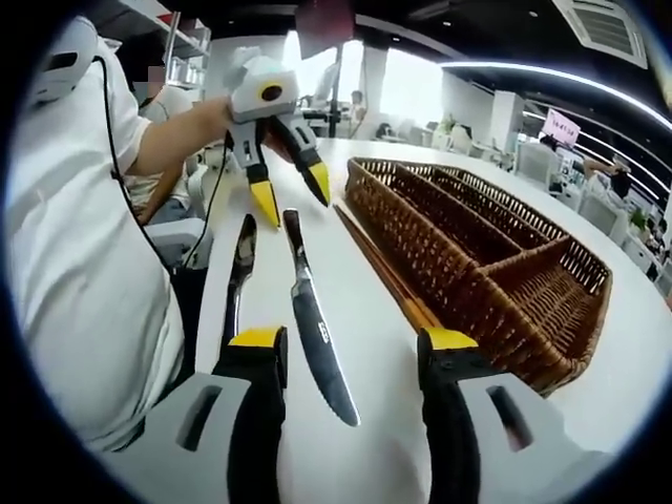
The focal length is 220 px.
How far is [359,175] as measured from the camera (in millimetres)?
265

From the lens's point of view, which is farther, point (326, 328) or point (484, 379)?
point (326, 328)

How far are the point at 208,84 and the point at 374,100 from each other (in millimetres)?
2947

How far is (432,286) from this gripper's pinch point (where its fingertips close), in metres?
0.062

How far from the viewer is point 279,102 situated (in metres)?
0.189

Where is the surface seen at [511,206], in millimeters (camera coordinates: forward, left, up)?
(294, -272, 49)

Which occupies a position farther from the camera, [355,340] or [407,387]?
[355,340]

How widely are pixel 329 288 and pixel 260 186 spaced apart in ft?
0.408

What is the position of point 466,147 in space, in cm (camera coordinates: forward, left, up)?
(289.6, -183.5, 136.7)

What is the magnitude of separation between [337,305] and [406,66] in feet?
15.409

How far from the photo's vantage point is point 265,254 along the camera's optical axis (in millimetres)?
186

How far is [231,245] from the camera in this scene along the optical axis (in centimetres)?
18.9

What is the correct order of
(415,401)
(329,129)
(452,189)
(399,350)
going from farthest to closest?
(329,129)
(452,189)
(399,350)
(415,401)

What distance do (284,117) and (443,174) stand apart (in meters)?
0.264

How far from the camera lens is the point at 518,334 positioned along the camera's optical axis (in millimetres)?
84

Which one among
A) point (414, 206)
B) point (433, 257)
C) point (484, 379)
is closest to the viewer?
point (484, 379)

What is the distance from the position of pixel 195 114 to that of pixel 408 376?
1.222 ft

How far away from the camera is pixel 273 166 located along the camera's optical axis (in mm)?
422

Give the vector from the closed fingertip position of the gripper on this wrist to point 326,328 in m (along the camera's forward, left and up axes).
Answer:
(0.005, 0.025, -0.003)

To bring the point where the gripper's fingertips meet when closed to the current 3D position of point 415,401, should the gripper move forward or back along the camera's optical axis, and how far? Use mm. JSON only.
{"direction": "back", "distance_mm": 34}

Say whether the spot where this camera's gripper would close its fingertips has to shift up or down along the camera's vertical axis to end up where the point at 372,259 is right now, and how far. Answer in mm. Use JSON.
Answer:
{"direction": "up", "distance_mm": 34}

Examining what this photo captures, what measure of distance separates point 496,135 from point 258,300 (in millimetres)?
5417

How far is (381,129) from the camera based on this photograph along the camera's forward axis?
389.3cm

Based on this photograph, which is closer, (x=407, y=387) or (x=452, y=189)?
(x=407, y=387)

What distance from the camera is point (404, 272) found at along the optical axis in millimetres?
186

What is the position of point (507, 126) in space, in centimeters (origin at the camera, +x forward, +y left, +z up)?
(343.2, -342.8, 235.1)

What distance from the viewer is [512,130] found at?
132.41 inches
